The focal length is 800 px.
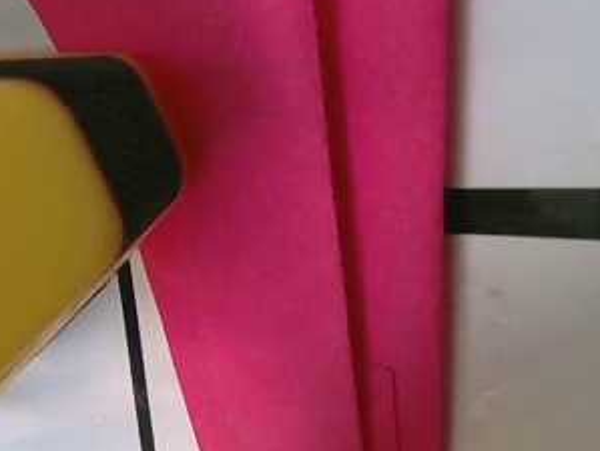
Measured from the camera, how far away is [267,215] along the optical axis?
0.268 ft

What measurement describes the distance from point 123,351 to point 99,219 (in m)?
0.054

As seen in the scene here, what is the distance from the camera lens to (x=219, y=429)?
0.314 feet

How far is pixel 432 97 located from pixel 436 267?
15 millimetres

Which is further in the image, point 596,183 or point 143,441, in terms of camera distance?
point 143,441

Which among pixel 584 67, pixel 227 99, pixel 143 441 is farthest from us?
pixel 143 441

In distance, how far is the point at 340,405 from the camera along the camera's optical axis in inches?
3.13

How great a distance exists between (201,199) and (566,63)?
4.3 centimetres

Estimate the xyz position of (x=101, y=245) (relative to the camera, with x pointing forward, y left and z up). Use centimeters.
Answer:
(6.6, 1.7, -0.2)

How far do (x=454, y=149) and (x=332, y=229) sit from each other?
0.046ft

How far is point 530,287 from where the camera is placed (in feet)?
0.216

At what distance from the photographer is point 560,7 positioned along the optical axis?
0.200 feet

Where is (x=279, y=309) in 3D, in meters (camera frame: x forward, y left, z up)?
(0.083, 0.002, -0.009)

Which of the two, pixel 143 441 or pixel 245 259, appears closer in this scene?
pixel 245 259

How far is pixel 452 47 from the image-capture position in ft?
0.224

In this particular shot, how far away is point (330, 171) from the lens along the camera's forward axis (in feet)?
0.245

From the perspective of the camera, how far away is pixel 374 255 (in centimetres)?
7.4

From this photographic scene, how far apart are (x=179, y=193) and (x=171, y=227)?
12mm

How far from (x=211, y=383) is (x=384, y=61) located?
0.150 ft

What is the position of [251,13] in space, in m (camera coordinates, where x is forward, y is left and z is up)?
(0.078, 0.005, 0.020)

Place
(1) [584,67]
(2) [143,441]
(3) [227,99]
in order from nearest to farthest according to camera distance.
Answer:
(1) [584,67], (3) [227,99], (2) [143,441]

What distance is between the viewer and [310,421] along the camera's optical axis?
83 millimetres
